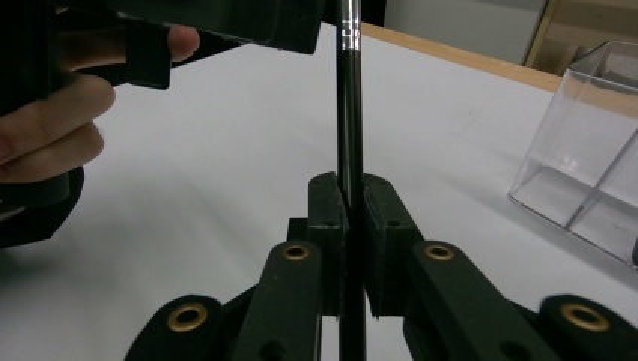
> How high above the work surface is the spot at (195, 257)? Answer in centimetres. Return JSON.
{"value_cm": 0.0}
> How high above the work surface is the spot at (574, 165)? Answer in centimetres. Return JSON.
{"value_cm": 4.8}
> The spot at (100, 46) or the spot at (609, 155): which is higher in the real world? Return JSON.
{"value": "spot at (100, 46)"}
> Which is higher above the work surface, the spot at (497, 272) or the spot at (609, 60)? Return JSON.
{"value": "spot at (609, 60)"}
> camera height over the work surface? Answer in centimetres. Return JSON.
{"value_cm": 18.2}
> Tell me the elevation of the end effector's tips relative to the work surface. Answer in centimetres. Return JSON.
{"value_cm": 10.0}
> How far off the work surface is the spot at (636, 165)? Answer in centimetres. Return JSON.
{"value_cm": 6.4}
